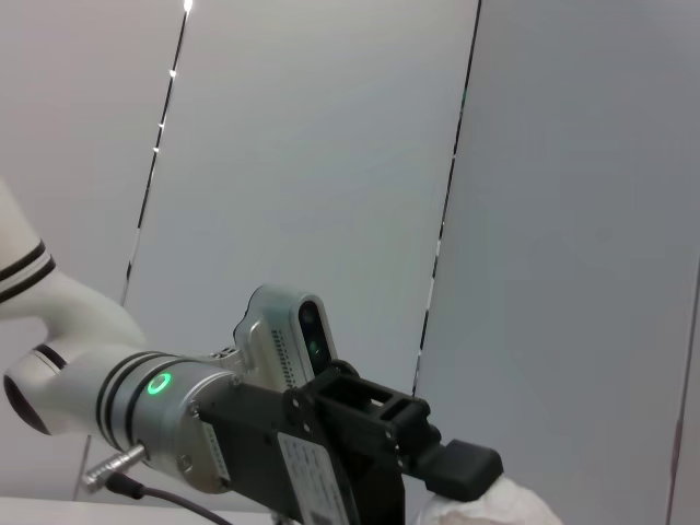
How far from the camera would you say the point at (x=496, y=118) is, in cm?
87.9 cm
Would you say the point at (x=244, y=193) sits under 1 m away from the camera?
Yes
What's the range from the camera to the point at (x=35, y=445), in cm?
71.9 cm
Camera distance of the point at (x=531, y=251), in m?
0.770 m
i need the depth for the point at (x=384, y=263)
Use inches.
35.2 in
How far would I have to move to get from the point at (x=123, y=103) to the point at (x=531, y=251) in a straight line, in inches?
19.5 in
